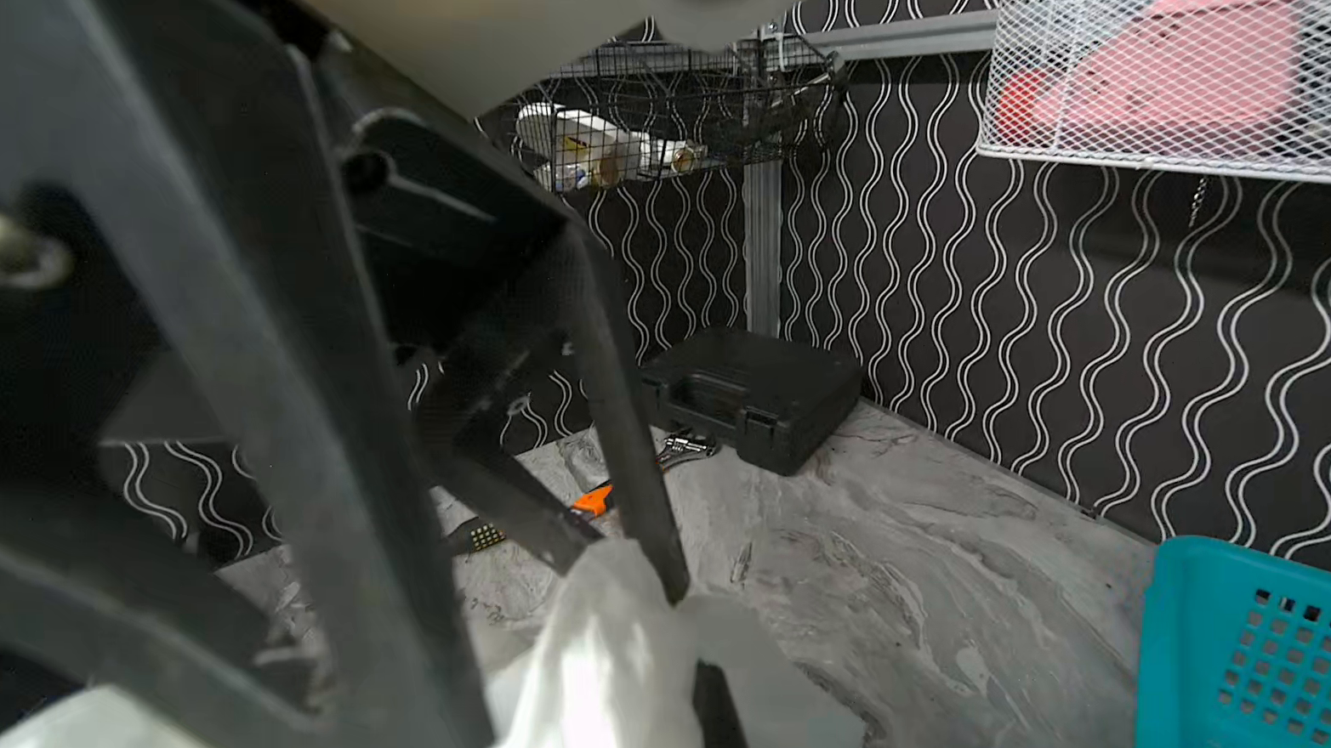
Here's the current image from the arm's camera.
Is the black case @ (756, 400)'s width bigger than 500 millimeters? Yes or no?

no

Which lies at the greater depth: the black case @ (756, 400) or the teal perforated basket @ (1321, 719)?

the black case

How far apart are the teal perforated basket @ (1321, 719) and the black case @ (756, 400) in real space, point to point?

464 millimeters

